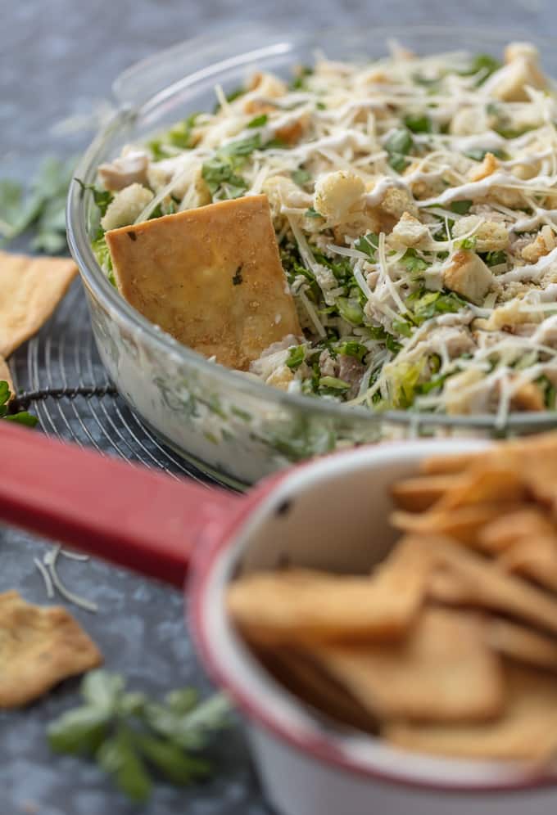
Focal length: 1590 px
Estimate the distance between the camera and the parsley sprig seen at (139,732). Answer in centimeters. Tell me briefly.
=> Maybe 42.3 cm.
